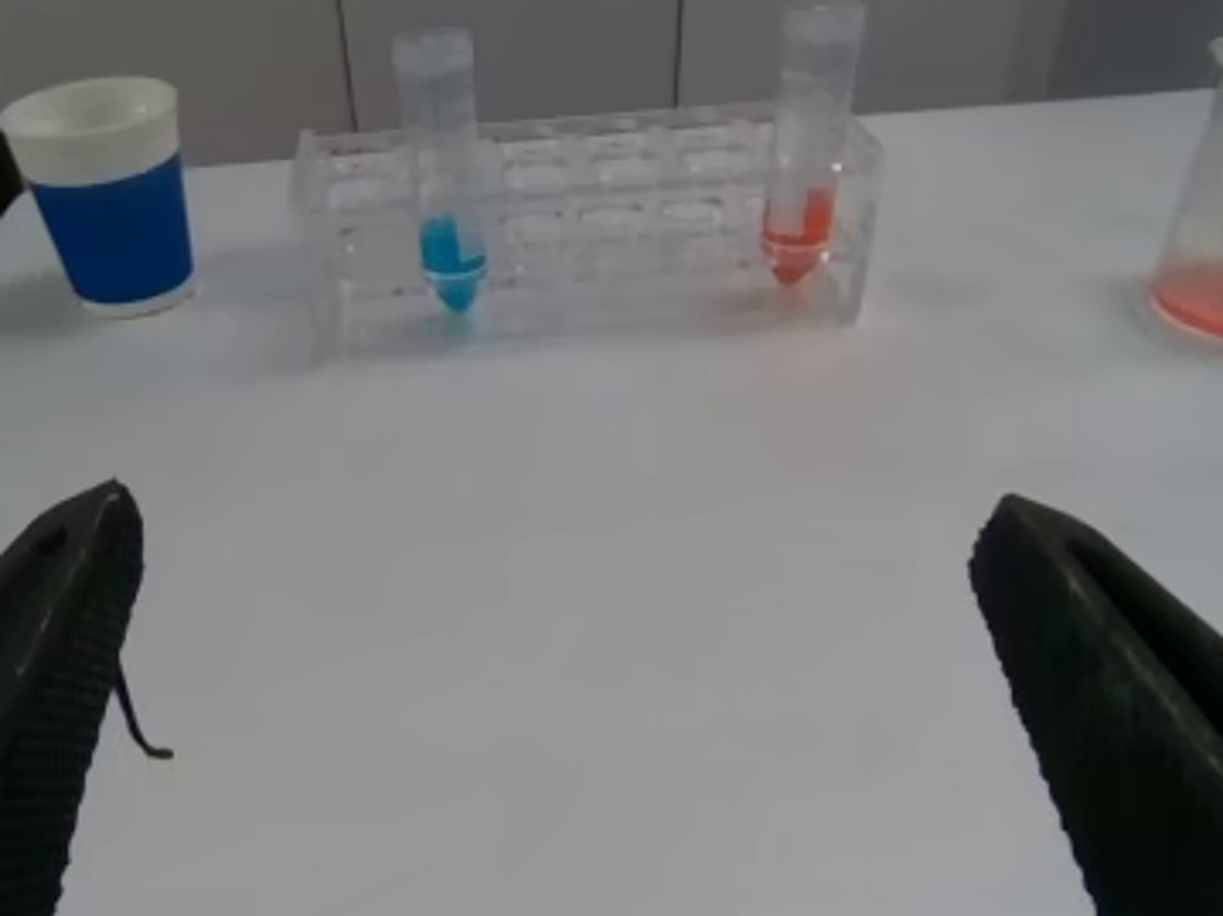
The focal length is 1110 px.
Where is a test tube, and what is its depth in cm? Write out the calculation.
Location: (430, 56)
Endpoints: (431, 31), (449, 309)
Apparent size = √((449 - 431)² + (309 - 31)²) = 279 px
True size ≈ 11.0 cm
Depth = focal length × true size / apparent size = 1110 × 11.0 / 279 = 43.8 cm
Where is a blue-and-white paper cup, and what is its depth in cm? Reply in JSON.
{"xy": [90, 131], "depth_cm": 46.1}
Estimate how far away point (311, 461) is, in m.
0.425
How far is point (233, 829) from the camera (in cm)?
29.9
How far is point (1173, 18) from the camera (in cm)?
117.2
